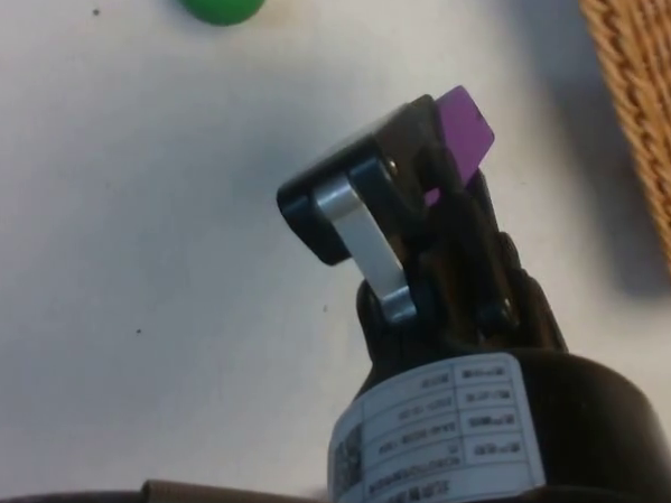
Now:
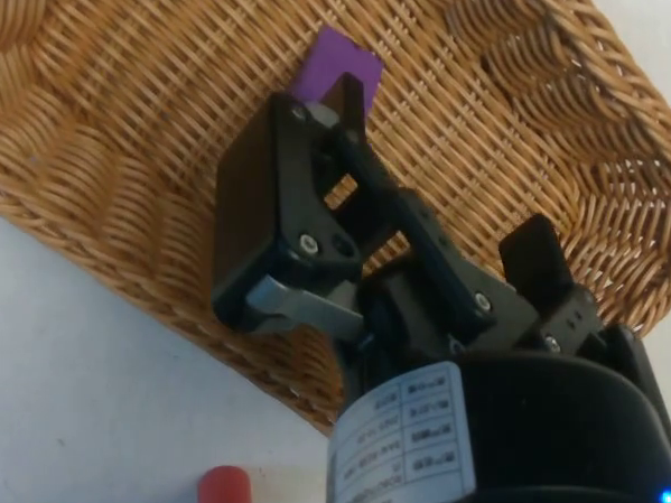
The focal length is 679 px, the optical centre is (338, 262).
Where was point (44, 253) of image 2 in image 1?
[480, 50]
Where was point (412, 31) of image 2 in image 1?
out of view
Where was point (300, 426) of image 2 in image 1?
[578, 279]
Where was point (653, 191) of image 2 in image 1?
out of view
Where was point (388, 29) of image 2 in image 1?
out of view
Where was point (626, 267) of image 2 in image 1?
out of view
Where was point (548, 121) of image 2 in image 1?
out of view
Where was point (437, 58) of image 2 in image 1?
out of view
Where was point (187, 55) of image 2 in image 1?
out of view
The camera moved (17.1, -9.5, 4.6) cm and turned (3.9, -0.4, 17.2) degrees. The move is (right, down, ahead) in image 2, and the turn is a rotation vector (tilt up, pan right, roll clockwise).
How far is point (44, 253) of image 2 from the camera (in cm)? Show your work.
In image 1: (480, 50)
Lens distortion: small
With the camera's turn undone = (480, 50) rotated by (-3.9, 0.4, -17.2) degrees = (421, 67)
Shift in x = 421 − 44 = 377 px
Pixels from centre = 421 − 338 = 83 px
Depth = (focal length × move right − pixels from centre × move ahead) ÷ shift = (679 × 17.1 − 83 × 4.6) ÷ 377 = (11610.9 − 381.8) ÷ 377 = 11229.1 ÷ 377 = 29.8 cm
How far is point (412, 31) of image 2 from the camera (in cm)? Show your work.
In image 1: out of view, so can't triangulate
Depth ≈ 28.1 cm
